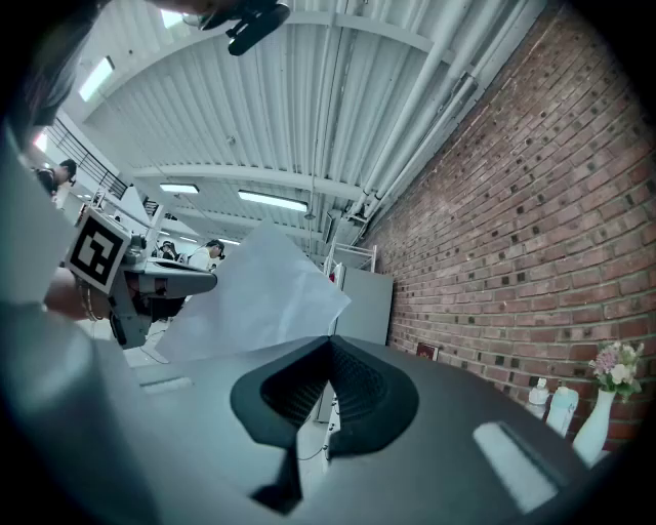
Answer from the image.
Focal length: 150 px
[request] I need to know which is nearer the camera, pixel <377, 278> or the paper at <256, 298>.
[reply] The paper at <256, 298>.
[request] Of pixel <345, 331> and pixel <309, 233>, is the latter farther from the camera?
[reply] Yes.
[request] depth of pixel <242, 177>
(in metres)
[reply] 2.09 m.
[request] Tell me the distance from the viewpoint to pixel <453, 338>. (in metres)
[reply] 0.67 m.
